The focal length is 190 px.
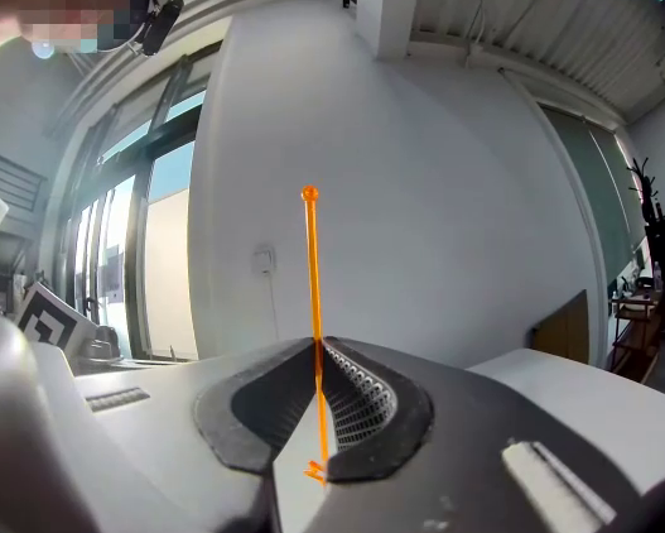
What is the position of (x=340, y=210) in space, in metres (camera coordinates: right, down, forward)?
(0.031, -0.221, 0.727)

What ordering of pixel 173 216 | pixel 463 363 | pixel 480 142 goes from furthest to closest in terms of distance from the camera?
1. pixel 173 216
2. pixel 480 142
3. pixel 463 363

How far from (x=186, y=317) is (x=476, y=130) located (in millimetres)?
2032

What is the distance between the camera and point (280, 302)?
2.357 feet

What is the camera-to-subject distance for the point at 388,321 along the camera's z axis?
683 mm

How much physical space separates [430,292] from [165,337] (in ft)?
5.382

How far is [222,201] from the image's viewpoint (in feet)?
2.515

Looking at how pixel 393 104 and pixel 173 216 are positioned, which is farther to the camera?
pixel 173 216

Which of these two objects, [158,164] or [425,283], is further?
[158,164]

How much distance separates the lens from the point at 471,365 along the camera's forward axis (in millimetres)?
637

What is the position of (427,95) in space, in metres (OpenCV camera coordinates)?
(0.535, -0.914, 0.744)

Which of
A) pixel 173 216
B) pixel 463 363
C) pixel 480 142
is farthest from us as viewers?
pixel 173 216

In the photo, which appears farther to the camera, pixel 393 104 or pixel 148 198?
pixel 148 198

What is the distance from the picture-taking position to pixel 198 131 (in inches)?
31.11

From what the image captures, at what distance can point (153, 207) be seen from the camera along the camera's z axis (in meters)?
1.159

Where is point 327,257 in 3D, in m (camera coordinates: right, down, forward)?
(-0.019, -0.036, 0.718)

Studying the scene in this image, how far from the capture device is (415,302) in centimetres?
68.2

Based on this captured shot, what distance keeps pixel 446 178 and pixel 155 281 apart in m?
1.907

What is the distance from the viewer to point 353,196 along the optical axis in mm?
727

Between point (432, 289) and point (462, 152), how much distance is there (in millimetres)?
667

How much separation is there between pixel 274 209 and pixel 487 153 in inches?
42.26

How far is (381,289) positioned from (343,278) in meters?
0.146

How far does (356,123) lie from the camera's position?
0.750 meters
